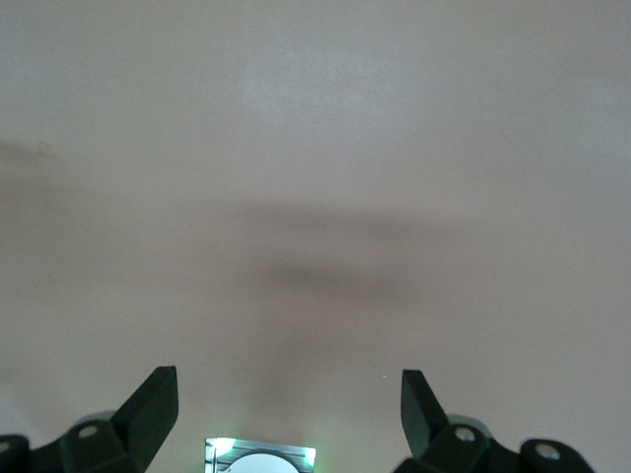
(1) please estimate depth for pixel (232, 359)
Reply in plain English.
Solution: Seen from the camera, pixel (232, 359) lies at a depth of 634 millimeters.
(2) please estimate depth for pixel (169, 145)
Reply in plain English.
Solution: Seen from the camera, pixel (169, 145) lies at a depth of 547 millimeters.
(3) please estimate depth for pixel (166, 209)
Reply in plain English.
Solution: Seen from the camera, pixel (166, 209) lies at a depth of 571 millimeters.
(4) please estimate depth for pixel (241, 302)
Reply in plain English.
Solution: Seen from the camera, pixel (241, 302) lies at a depth of 607 millimeters.
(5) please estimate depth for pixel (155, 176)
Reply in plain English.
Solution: Seen from the camera, pixel (155, 176) lies at a depth of 560 millimeters.
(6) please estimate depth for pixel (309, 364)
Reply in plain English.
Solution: Seen from the camera, pixel (309, 364) lies at a depth of 633 millimeters.
